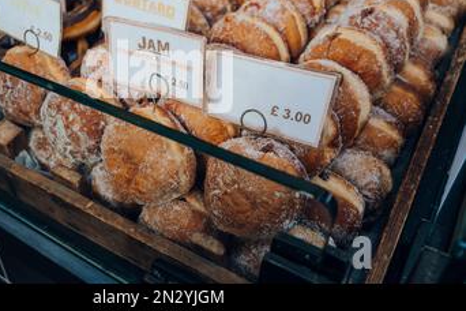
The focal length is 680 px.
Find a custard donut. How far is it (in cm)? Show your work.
Position in the image: (252, 191)
Edge pixels: (230, 232), (278, 142)
Size in the image = √((278 − 230)² + (232 − 142)²) = 102 px
Physical size ≈ 8.5 cm
Depth = focal length × physical size / size in the image = 680 × 8.5 / 102 = 56.7 cm
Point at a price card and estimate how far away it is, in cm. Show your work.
Position in the image: (269, 96)
Edge pixels: (207, 77), (327, 113)
Size in the image = √((327 − 207)² + (113 − 77)²) = 125 px
Physical size ≈ 10.1 cm
Depth = focal length × physical size / size in the image = 680 × 10.1 / 125 = 54.9 cm
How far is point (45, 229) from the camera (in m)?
0.673
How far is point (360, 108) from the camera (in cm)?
63.6
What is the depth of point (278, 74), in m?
0.532
